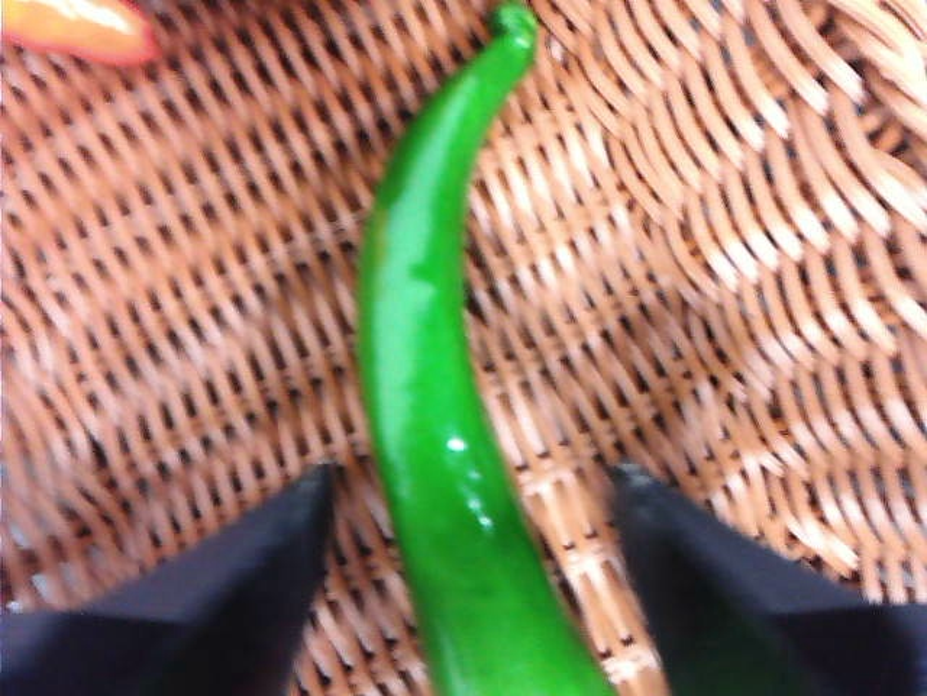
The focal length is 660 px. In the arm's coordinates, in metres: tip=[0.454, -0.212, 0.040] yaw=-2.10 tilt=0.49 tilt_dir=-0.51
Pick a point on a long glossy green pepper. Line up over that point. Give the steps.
Long glossy green pepper: at (435, 434)
Going straight down, the gripper lands at: (474, 482)
Offset right in the picture ≈ -0.007 m
Offset up in the picture ≈ 0.010 m
Picture right, in the arm's axes = (cos(yaw), sin(yaw)) = (cos(-2.10), sin(-2.10)) = (-0.505, -0.863)
Picture up, in the arm's axes = (-sin(yaw), cos(yaw)) = (0.863, -0.505)
Move = offset right × picture right + offset up × picture up = -0.007 × (-0.505, -0.863) + 0.010 × (0.863, -0.505) = (0.012, 0.001) m
New position = tip + move = (0.454, -0.212) + (0.012, 0.001) = (0.466, -0.211) m
Length of the move = √(0.012² + 0.001²) = 0.012 m
Lined up before the move (within 0.02 m)? 0.012 < 0.02, so yes
